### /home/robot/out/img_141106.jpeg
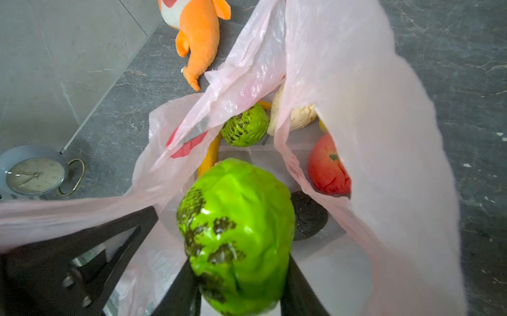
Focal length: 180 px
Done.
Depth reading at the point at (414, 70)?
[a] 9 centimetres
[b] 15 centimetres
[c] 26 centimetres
[c] 26 centimetres
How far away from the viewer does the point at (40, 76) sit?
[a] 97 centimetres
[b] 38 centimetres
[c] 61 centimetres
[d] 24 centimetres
[b] 38 centimetres
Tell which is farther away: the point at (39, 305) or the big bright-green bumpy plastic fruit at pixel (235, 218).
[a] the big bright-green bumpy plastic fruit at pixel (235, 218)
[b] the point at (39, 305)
[b] the point at (39, 305)
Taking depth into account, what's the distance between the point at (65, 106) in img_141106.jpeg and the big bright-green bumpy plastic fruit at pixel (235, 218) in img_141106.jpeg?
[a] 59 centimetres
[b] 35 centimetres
[a] 59 centimetres
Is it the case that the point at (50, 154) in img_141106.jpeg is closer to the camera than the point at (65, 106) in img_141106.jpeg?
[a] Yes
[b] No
[a] Yes
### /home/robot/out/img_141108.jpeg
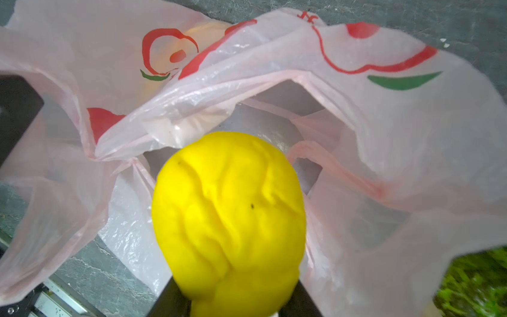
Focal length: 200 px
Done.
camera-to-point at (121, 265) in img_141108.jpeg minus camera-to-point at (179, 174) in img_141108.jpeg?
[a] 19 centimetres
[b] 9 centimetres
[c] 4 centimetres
[a] 19 centimetres
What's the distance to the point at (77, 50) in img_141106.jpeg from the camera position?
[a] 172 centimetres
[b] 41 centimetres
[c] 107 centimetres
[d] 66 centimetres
[b] 41 centimetres
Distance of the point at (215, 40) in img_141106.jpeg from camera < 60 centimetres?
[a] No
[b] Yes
[b] Yes
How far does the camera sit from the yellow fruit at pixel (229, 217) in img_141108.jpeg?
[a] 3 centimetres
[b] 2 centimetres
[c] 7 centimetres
[c] 7 centimetres
